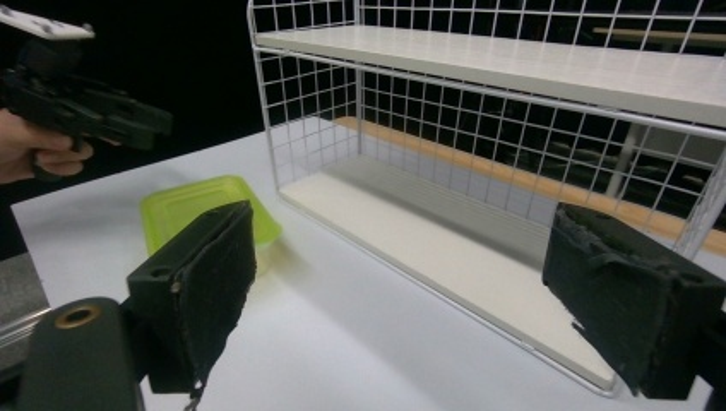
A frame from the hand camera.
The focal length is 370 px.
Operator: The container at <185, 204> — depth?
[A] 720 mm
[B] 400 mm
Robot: [B] 400 mm
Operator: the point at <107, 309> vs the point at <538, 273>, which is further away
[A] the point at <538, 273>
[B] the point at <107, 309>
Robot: [A] the point at <538, 273>
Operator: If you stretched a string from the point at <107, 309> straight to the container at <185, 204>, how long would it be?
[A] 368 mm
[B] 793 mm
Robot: [A] 368 mm
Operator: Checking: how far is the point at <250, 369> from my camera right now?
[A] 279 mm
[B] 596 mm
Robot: [A] 279 mm
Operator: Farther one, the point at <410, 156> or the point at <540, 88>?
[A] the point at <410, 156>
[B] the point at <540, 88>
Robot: [A] the point at <410, 156>
